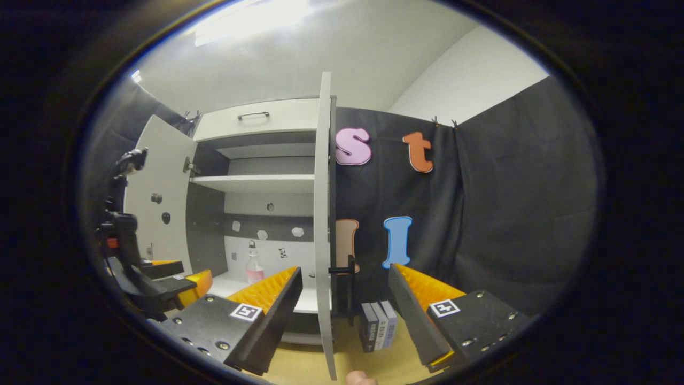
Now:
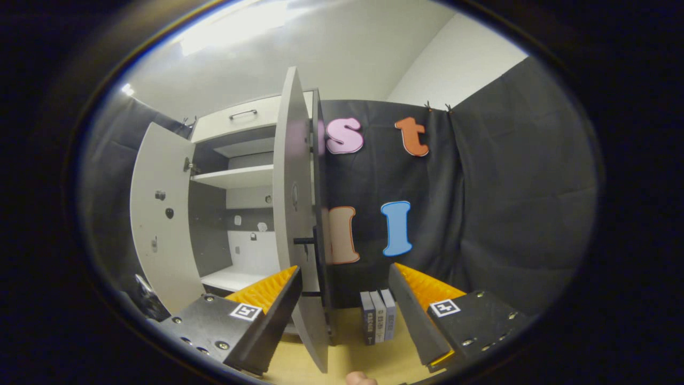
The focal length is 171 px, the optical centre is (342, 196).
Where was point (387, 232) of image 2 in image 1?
[388, 246]
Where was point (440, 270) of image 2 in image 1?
hidden
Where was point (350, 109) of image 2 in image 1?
[360, 119]
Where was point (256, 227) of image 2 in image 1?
[256, 235]
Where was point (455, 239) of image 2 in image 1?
[450, 254]
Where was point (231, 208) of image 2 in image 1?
[229, 213]
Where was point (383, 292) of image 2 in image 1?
[384, 303]
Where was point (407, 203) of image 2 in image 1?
[409, 219]
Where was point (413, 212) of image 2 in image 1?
[414, 228]
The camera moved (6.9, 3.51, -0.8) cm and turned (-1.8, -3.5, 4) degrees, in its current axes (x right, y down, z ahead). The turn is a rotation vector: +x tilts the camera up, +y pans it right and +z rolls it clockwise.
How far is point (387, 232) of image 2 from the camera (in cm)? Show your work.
Same point in image 1: (388, 246)
Lens distortion: too large to triangulate
Depth by eye ≈ 74.8 cm
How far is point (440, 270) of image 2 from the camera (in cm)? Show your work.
Same point in image 1: hidden, so can't triangulate
Depth by eye ≈ 72.7 cm
